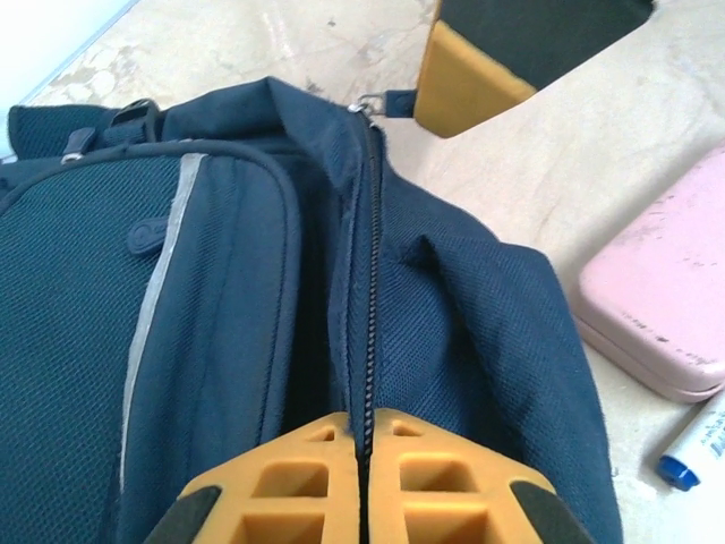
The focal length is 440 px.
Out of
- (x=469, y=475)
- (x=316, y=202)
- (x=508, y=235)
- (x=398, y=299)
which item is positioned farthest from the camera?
(x=508, y=235)

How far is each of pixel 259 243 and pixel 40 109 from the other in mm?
213

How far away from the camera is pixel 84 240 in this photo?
0.167 metres

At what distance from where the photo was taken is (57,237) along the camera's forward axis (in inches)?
6.67

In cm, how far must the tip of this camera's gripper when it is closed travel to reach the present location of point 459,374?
3.1

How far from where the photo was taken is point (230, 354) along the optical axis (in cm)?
13.4

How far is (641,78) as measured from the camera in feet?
0.985

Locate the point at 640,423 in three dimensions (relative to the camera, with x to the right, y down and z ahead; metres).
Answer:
(0.120, 0.066, 0.186)

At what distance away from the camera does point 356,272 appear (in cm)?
9.8

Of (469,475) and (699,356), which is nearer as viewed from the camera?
(469,475)

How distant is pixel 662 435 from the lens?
0.596 ft

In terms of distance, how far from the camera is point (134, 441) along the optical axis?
0.131 metres

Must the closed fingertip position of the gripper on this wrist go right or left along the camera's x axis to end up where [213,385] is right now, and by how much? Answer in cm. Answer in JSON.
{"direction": "left", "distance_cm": 4.5}

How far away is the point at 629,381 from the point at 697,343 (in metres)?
0.033

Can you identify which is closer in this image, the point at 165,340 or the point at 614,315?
the point at 165,340

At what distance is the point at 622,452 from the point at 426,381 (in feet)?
0.423

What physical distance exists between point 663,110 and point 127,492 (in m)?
0.349

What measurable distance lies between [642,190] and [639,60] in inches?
4.89

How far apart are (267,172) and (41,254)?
9.5cm

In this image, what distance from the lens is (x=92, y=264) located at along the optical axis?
0.529 ft

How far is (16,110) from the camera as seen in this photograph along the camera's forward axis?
0.258 meters

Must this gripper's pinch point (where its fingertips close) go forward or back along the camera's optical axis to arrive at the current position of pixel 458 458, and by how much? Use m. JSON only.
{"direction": "back", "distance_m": 0.023}

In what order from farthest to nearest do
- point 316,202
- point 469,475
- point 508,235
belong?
1. point 508,235
2. point 316,202
3. point 469,475

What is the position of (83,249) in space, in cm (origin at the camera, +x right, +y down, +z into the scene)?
(-10.3, -0.7, 16.5)

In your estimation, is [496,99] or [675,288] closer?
[496,99]

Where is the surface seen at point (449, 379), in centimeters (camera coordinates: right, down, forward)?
(2.3, 2.7, 10.9)

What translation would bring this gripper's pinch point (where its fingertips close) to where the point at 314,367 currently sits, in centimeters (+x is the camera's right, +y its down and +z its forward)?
(-1.4, -0.5, 3.5)
